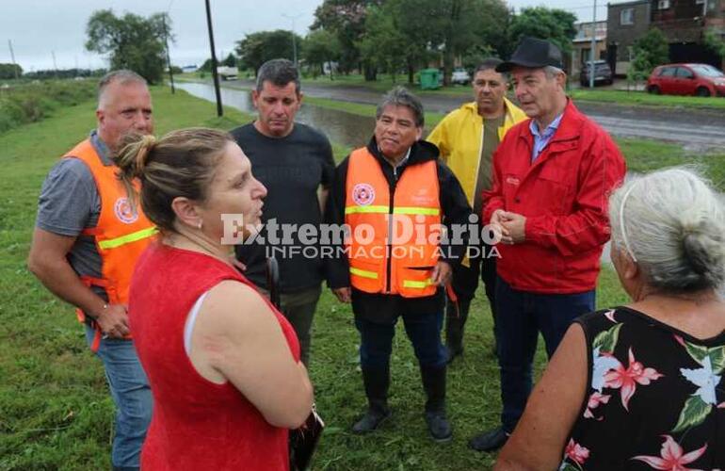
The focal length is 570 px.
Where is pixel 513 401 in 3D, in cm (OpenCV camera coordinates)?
(88, 97, 332)

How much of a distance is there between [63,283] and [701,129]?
15.6m

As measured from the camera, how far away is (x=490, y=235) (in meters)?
3.48

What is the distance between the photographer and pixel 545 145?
116 inches

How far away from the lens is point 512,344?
323 cm

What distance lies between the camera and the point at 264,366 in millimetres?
1457

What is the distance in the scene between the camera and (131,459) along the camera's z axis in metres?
2.62

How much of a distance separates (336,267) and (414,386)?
3.97 feet

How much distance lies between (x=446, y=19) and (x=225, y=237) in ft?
126

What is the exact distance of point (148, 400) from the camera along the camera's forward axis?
2.56 meters

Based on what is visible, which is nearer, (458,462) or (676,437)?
(676,437)

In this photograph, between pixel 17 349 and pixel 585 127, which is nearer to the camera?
pixel 585 127

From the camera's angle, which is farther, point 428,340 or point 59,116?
point 59,116

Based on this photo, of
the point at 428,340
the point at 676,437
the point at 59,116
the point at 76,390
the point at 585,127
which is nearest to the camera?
the point at 676,437

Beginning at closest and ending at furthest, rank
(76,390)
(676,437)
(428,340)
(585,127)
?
(676,437) < (585,127) < (428,340) < (76,390)

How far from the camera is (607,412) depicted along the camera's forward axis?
1454 mm

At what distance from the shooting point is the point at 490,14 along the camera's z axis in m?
38.4

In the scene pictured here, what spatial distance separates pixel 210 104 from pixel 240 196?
3285 cm

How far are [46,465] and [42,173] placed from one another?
11.5m

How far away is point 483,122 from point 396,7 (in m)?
37.0

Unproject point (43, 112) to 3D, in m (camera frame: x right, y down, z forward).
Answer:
(-18.53, -7.14, 33.22)

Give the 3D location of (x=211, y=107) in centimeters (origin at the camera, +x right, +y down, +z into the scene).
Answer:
(-779, -658, 2947)

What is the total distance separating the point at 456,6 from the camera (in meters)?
36.7
